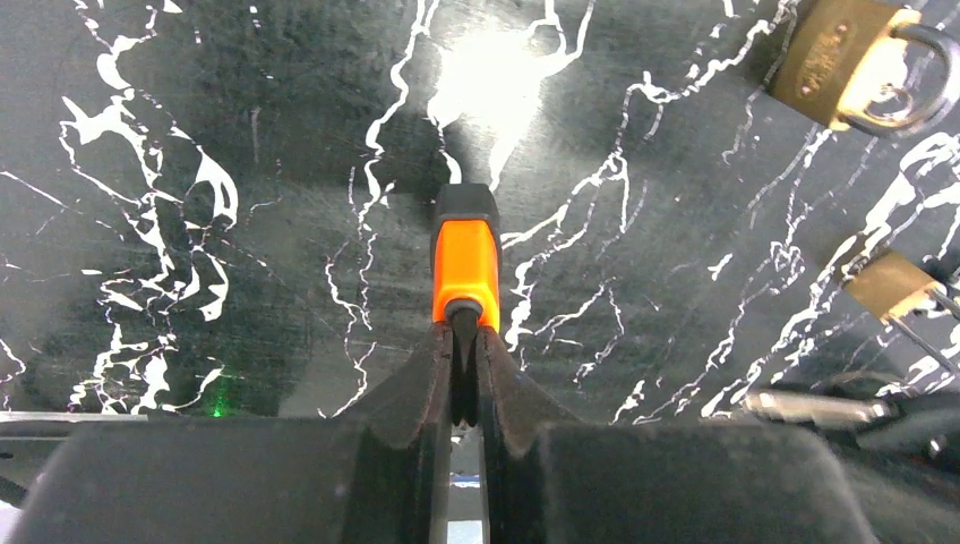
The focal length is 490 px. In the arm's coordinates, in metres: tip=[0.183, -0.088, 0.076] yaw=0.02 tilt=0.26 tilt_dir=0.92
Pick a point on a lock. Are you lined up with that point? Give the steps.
Lock: pixel (855, 34)
Spot straight below the gripper: (439, 222)
Error right in the picture ≈ 0.131 m
Error up in the picture ≈ 0.071 m
Picture right, in the arm's axes = (cos(yaw), sin(yaw)) = (cos(0.02), sin(0.02)) = (1.000, 0.020)
Picture up, in the arm's axes = (-sin(yaw), cos(yaw)) = (-0.020, 1.000)
Move = error right × picture right + error up × picture up = 0.131 × (1.000, 0.020) + 0.071 × (-0.020, 1.000) = (0.130, 0.074) m
Goal = tip + move = (0.183, -0.088) + (0.130, 0.074) = (0.313, -0.014) m
Distance to move = √(0.130² + 0.074²) = 0.150 m
Lined up (within 0.02 m)? 0.150 ≥ 0.02, so no
